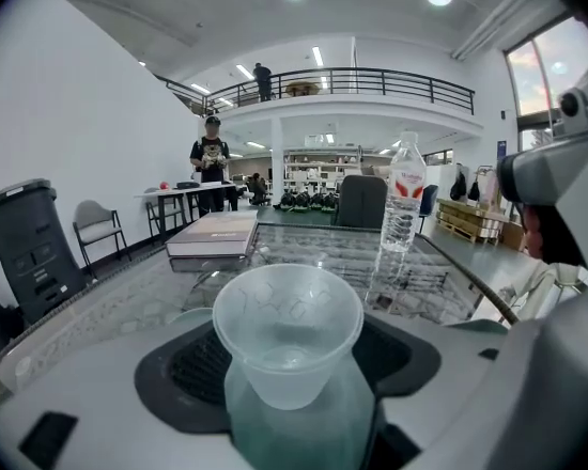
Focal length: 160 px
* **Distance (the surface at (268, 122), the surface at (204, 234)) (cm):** 458.4
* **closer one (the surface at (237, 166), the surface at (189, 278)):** surface at (189, 278)
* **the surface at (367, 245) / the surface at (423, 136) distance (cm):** 586.8
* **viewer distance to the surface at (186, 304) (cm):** 16.9
